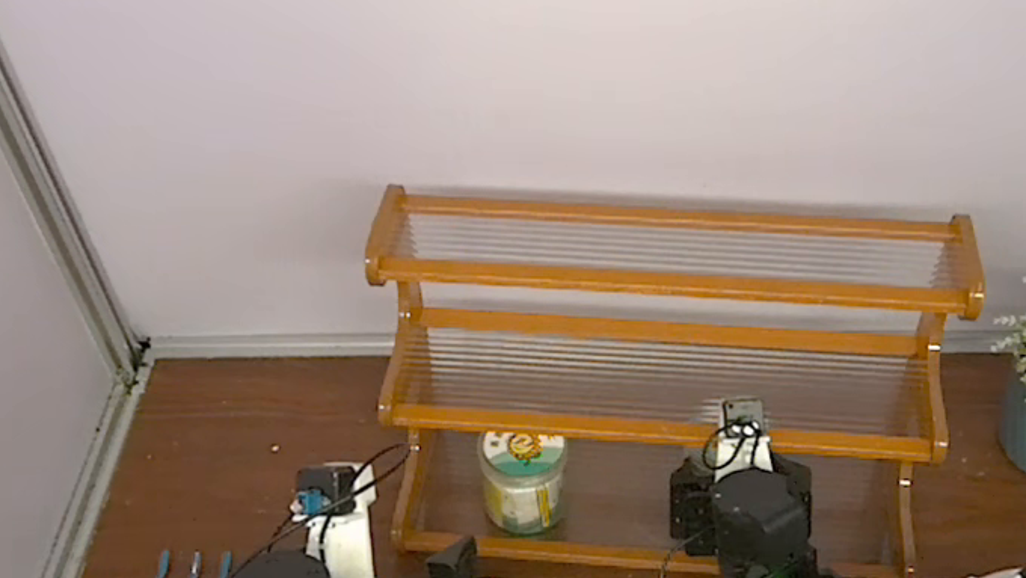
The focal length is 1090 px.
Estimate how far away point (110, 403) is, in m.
1.265
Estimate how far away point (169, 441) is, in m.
1.164
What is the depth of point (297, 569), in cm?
64.0
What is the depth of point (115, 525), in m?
1.103
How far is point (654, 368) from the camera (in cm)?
98.4
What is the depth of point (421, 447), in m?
1.077
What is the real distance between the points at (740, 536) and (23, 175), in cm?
77.2
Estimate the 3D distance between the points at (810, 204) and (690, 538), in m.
0.413
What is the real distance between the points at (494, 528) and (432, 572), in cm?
31.5
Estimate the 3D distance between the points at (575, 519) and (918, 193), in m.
0.497
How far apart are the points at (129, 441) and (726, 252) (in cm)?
68.2
